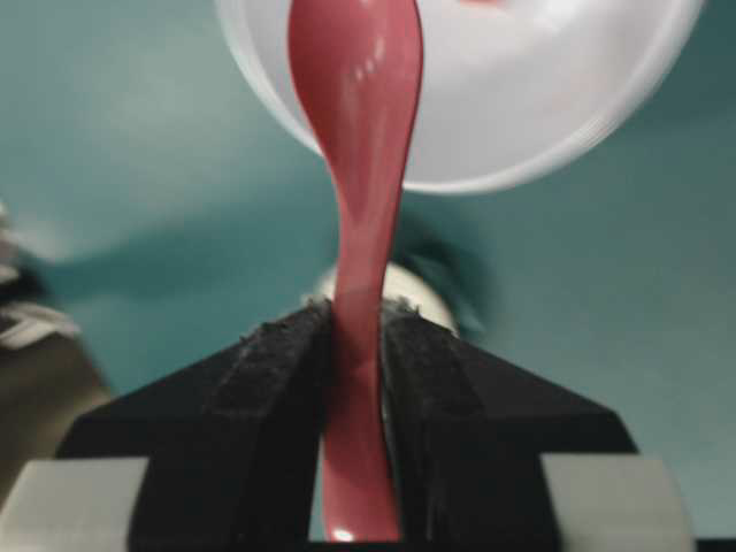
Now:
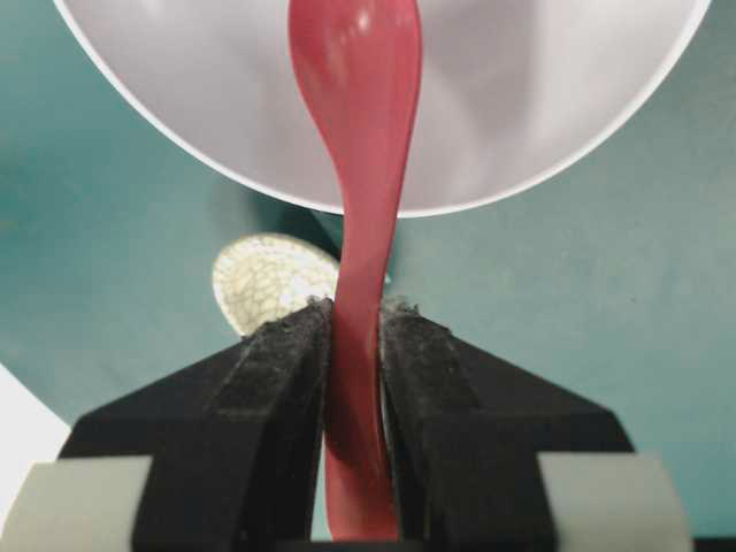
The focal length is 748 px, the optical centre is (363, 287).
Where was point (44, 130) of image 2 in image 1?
[206, 186]
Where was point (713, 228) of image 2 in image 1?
out of view
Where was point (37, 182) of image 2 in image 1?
[194, 234]
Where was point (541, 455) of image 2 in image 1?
on the gripper
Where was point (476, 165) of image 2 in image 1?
[529, 133]
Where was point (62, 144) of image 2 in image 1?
[218, 197]
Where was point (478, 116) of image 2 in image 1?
[534, 103]
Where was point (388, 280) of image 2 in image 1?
[476, 312]
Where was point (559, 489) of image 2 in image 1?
on the gripper
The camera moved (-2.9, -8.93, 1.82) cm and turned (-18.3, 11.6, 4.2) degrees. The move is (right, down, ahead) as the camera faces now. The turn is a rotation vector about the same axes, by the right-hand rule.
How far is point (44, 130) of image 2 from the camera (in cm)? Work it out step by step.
In image 1: (206, 186)
Lens distortion: small
Without the rotation = (206, 186) rotated by (18.3, -11.6, -4.2) degrees = (-7, -75)
Disparity in y = -75 − 130 = -205 px
Pixels from centre = -75 − 287 = -362 px
Depth = (focal length × move down − pixels from centre × move ahead) ÷ disparity = (748 × (-8.93) − (-362) × 1.82) ÷ (-205) = (-6679.64 − (-658.84)) ÷ (-205) = -6020.8 ÷ (-205) = 29.4 cm
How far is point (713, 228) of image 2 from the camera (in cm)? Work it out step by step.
In image 1: out of view, so can't triangulate
Depth ≈ 23.9 cm
